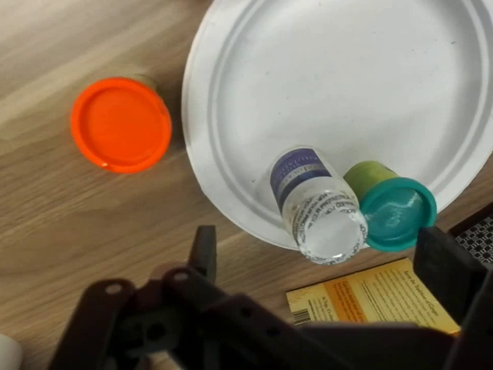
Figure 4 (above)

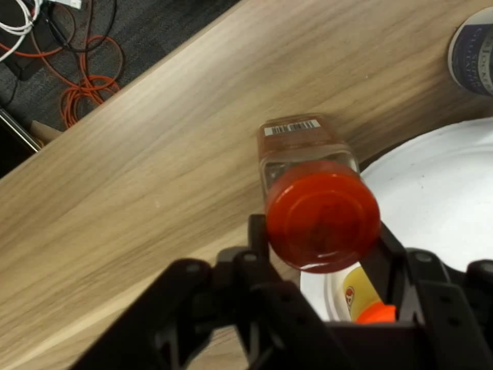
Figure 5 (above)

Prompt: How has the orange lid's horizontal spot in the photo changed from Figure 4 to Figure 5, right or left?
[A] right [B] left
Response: [A]

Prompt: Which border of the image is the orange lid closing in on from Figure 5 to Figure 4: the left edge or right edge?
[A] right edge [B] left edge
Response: [B]

